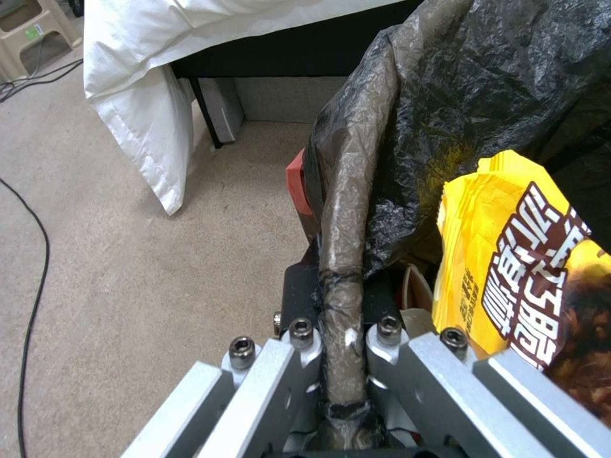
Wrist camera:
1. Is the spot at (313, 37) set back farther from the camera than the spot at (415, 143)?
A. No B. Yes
B
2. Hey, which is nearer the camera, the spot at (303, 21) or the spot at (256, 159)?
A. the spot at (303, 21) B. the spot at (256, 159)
A
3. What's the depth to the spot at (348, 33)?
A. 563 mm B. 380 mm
A
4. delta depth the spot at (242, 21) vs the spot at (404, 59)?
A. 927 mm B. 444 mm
B
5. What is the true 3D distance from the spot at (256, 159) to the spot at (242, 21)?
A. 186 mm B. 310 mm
B
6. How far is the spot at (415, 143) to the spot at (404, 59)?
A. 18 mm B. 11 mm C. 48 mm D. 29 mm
D
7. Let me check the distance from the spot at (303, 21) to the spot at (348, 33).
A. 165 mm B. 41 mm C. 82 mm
C
